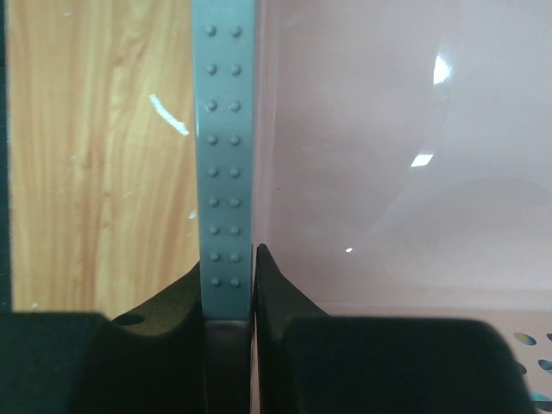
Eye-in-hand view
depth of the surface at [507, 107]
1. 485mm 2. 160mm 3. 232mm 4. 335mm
3
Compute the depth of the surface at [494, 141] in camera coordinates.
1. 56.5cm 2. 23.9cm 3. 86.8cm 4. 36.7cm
2
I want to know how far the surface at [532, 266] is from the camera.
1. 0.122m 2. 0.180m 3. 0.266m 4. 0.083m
3
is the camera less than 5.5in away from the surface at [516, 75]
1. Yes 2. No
2
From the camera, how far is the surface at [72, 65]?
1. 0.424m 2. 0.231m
2
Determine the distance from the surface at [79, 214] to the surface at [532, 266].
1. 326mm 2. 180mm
1
